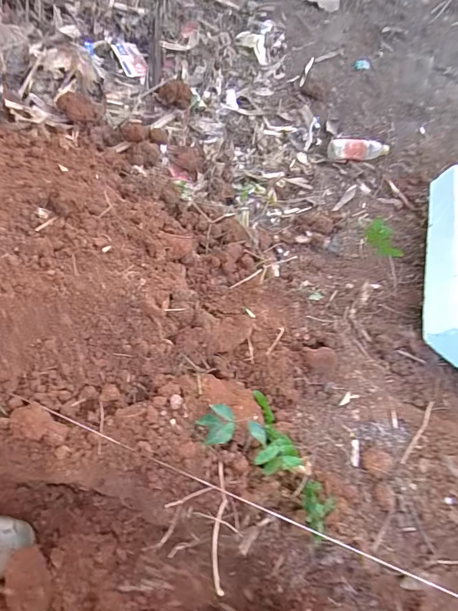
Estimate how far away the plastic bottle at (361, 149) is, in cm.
124.2
